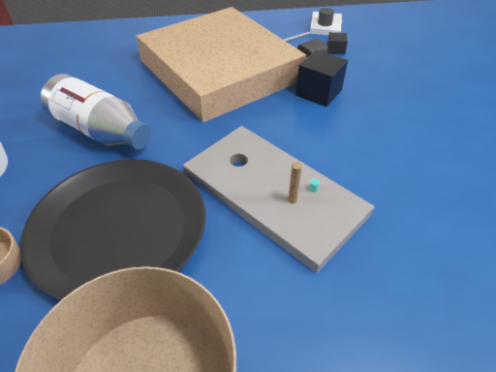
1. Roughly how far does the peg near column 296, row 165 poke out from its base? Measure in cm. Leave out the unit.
5
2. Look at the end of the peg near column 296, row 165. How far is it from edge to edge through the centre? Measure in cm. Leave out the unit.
1
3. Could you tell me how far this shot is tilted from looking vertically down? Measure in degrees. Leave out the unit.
43
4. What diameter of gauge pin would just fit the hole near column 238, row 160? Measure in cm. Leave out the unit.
2
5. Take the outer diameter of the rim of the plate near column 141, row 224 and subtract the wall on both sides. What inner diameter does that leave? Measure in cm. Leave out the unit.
17
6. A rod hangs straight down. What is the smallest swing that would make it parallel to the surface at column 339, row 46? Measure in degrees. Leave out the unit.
0
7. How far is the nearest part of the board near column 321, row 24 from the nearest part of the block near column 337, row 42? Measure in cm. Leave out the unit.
3
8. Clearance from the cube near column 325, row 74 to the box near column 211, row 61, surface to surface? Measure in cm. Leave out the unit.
1
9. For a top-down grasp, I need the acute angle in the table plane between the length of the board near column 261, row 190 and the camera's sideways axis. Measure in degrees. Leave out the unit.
43
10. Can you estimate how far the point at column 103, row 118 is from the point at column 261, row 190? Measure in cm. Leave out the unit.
19
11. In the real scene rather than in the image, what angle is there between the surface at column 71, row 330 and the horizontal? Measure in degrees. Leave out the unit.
86
